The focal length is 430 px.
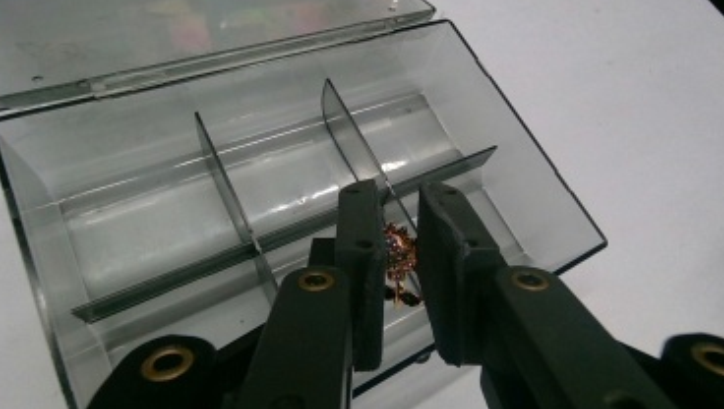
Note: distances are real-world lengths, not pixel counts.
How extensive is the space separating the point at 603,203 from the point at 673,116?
10.5cm

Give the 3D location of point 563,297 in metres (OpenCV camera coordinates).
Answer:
(0.033, 0.016, 0.070)

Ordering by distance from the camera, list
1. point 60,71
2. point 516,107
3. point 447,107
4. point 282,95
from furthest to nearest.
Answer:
1. point 516,107
2. point 447,107
3. point 282,95
4. point 60,71

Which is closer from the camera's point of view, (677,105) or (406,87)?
(406,87)

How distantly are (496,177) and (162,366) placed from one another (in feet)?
0.577

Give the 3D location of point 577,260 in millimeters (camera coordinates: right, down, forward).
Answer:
(80, 21, 156)

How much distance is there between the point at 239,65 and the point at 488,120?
111 mm

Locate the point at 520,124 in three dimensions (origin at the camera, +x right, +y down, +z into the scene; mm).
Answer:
(67, -34, 180)

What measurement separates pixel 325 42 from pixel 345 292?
0.441 ft

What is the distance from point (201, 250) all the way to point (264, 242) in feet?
0.094

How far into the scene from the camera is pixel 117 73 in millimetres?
150

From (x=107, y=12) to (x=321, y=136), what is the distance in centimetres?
10.7

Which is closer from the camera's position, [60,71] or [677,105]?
[60,71]

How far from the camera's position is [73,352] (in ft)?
0.388

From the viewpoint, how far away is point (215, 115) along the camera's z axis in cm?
18.2

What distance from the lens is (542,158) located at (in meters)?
0.176

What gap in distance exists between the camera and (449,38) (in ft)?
0.656

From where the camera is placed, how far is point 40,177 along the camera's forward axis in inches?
6.23

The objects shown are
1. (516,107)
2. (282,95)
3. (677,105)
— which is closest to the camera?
(282,95)

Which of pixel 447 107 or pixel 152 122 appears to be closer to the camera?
pixel 152 122

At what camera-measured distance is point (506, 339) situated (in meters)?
0.069

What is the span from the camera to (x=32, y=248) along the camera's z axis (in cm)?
12.0

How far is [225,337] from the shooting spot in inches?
6.27
